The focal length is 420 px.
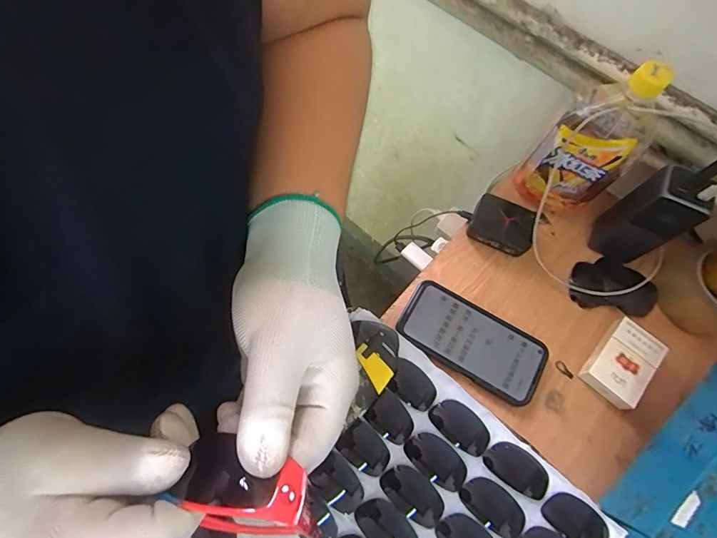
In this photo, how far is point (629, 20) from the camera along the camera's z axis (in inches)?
18.63

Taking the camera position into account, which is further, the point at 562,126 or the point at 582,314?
the point at 582,314

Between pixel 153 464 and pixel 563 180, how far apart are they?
1.696 ft

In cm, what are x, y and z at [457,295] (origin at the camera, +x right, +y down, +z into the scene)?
(11.7, 3.1, 52.0)

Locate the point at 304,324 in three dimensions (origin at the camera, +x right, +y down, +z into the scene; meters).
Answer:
(-0.027, 0.027, 0.206)

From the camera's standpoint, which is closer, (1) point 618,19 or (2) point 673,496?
(2) point 673,496

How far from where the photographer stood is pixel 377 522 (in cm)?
37.4

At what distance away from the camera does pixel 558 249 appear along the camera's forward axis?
581 mm

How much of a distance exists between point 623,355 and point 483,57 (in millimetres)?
412

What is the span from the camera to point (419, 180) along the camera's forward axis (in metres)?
0.91

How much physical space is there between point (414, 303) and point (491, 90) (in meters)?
0.34

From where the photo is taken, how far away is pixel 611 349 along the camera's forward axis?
503 millimetres

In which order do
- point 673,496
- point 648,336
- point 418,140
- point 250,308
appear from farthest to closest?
point 418,140 > point 648,336 > point 673,496 > point 250,308

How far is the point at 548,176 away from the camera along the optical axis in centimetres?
53.2

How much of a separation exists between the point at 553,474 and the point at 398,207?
734 millimetres

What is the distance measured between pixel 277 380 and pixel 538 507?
0.29m

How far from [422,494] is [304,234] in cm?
28.1

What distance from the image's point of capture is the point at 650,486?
0.41 m

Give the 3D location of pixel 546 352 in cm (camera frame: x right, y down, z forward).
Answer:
(21.3, 9.5, 50.3)

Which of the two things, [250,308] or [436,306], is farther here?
[436,306]

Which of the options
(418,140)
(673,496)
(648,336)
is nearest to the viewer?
(673,496)

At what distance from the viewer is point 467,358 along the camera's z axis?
494 mm

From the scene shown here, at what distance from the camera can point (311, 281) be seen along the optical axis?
22.0 centimetres
